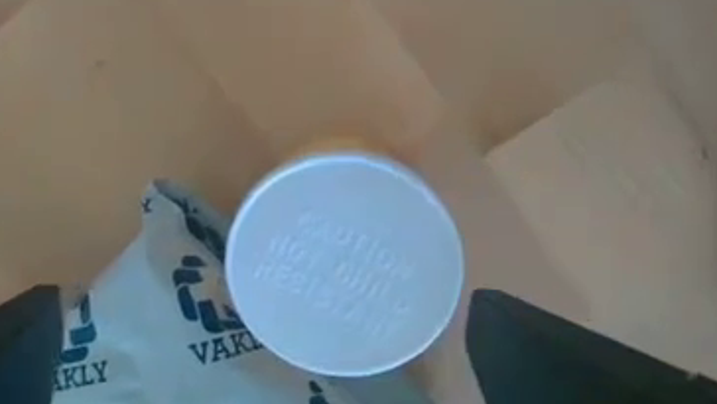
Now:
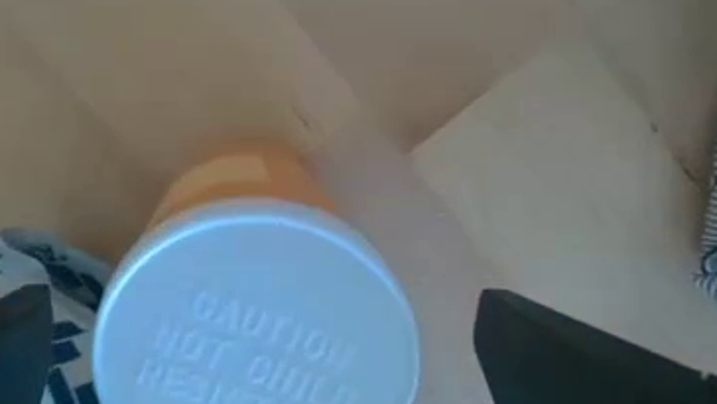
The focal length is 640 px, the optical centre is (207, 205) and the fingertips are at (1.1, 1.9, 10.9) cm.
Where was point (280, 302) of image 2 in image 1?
[362, 224]
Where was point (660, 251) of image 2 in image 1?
[706, 263]
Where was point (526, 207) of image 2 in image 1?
[585, 211]
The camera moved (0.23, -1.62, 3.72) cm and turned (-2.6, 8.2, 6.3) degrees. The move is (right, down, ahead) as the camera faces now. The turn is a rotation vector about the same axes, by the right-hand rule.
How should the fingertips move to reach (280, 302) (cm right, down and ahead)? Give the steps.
Same point in image 1: (362, 224)
Lens distortion: small
Without the rotation = (362, 224) rotated by (2.6, -8.2, -6.3) degrees = (267, 183)
Parallax in y = 183 - 302 = -119 px
Pixels from centre = 183 - 205 = -22 px
Depth = (focal length * move down - pixels from centre * move ahead) / parallax = (640 * (-1.62) - (-22) * 3.72) / (-119) = (-1036.8 - (-81.84)) / (-119) = -954.96 / (-119) = 8.0 cm
Right of the camera = (x - centre x) * depth / focal length = (280 - 207) * 8.0 / 640 = 0.9 cm
Down from the camera = (y - centre y) * depth / focal length = (302 - 205) * 8.0 / 640 = 1.2 cm
Offset = (right, down, depth) - fingertips = (0.9, 1.2, 8.0) - (1.1, 1.9, 10.9) = (-0.2, -0.7, -2.9) cm
Between the fingers? maybe
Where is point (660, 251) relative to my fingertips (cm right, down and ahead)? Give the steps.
Same point in image 1: (706, 263)
Lens distortion: small
Without the rotation = (706, 263) rotated by (2.6, -8.2, -6.3) degrees = (574, 185)
Parallax in x = 574 - 660 = -86 px
Pixels from centre = 574 - 207 = 367 px
Depth = (focal length * move right - pixels from centre * move ahead) / parallax = (640 * 0.23 - 367 * 3.72) / (-86) = (147.2 - 1365.24) / (-86) = -1218.04 / (-86) = 14.2 cm
Right of the camera: about 10.2 cm
Down from the camera: about 1.0 cm
Offset = (right, down, depth) - fingertips = (10.2, 1.0, 14.2) - (1.1, 1.9, 10.9) = (9.1, -0.9, 3.3) cm
Between the fingers? no
